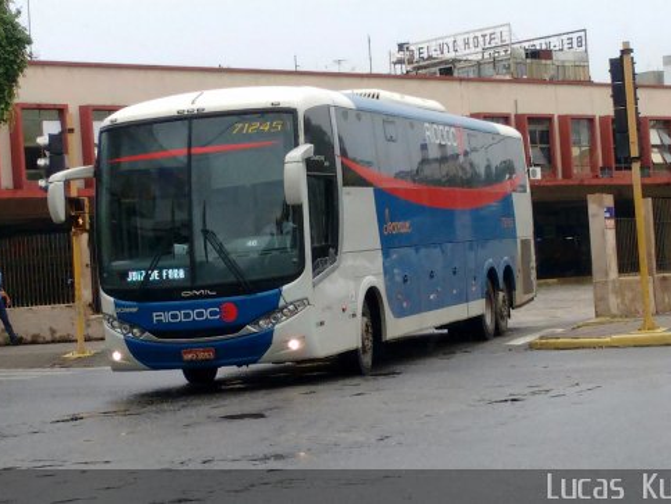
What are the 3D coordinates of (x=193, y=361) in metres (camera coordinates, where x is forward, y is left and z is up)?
(15.89, 1.63, -1.26)

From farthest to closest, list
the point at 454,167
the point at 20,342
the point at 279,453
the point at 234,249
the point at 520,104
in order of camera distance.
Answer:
1. the point at 520,104
2. the point at 20,342
3. the point at 454,167
4. the point at 234,249
5. the point at 279,453

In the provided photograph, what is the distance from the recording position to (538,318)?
1263 inches

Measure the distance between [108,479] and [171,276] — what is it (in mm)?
6154

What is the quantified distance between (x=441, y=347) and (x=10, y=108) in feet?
38.7

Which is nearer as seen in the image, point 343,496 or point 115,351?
point 343,496

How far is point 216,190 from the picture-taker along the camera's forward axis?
1579cm

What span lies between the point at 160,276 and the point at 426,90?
36.1 meters

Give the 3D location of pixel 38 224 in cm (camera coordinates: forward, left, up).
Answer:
(4442, 957, 89)

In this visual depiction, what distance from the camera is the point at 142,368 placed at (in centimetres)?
1624

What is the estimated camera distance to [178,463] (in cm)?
1043

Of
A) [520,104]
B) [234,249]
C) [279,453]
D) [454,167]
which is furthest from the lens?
[520,104]

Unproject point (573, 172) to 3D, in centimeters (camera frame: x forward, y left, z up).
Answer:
(5458, -930, 309)

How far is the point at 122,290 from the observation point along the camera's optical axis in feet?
52.9

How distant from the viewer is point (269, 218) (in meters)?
15.7

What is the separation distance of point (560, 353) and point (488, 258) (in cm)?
431

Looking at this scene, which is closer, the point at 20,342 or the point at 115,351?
the point at 115,351

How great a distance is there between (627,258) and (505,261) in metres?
5.34

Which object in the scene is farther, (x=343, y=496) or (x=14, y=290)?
(x=14, y=290)

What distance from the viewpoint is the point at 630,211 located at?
2357 inches

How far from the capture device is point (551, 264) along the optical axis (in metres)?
58.8

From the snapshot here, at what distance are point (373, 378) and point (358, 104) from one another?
3626 millimetres

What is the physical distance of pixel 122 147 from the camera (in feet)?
53.6
